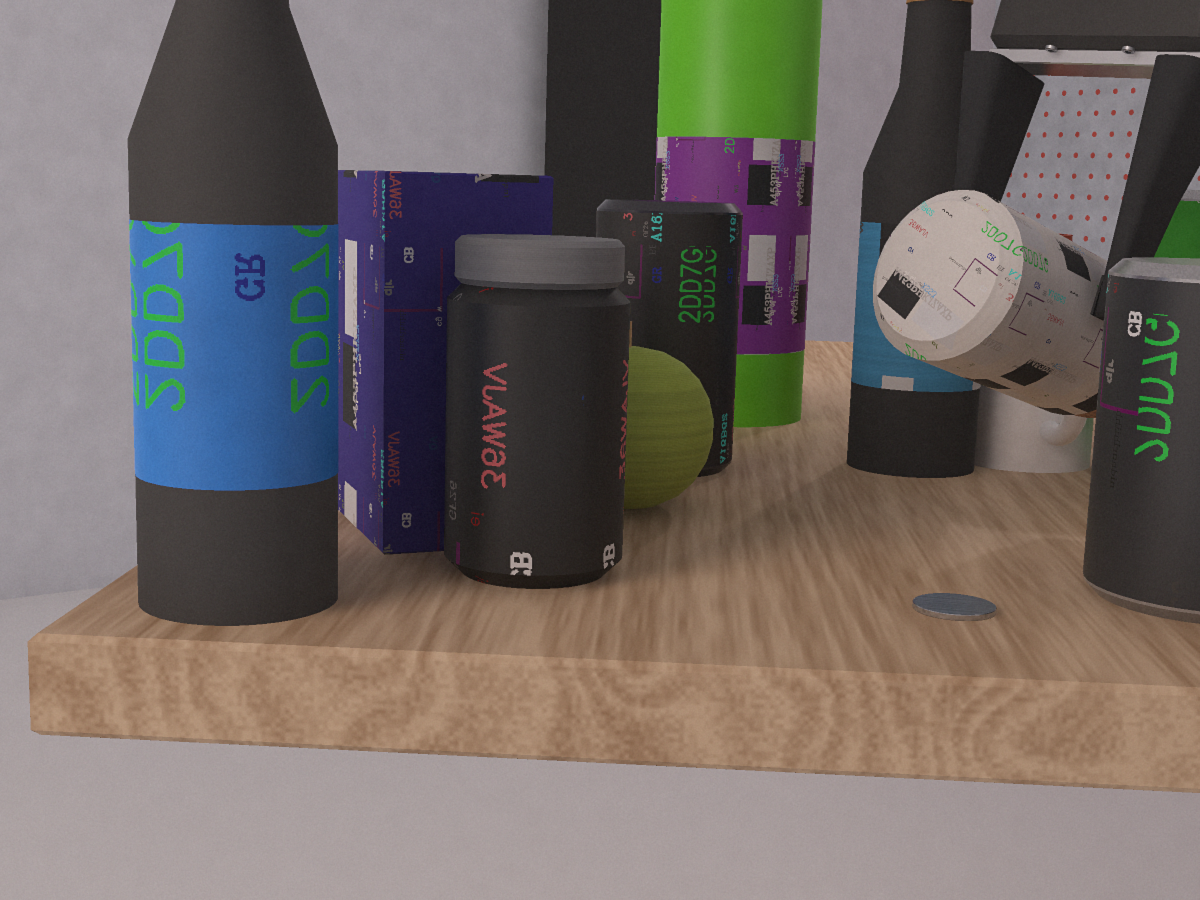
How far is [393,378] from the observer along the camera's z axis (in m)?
0.525

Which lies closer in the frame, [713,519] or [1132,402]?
[1132,402]

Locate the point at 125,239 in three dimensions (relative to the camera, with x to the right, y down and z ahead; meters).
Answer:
(-0.937, -0.416, 3.044)

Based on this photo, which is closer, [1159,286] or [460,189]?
[1159,286]

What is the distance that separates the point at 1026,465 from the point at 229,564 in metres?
0.423

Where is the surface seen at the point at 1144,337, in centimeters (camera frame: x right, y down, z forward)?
(16.8, -3.5, 47.6)

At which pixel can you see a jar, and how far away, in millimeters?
(994, 301), 544 millimeters

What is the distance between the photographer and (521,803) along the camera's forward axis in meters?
2.105

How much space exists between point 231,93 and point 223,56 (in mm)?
11

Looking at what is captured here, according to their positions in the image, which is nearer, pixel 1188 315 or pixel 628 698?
pixel 628 698

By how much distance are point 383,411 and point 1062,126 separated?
13.059 feet

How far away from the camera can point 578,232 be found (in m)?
3.518

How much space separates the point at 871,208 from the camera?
706mm

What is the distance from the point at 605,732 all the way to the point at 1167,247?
41.2 cm

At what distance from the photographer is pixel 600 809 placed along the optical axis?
6.867ft

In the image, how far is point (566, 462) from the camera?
48.5 cm

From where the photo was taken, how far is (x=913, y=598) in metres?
0.498

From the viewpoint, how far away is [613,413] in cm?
49.4
